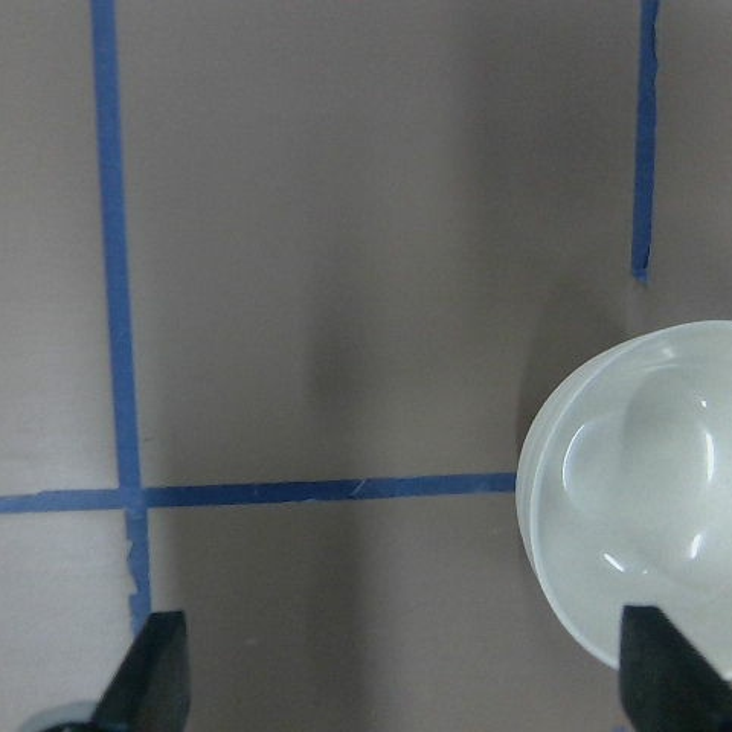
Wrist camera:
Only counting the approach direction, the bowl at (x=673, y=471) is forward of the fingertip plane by 0.190 metres.
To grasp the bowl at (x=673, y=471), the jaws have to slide right.
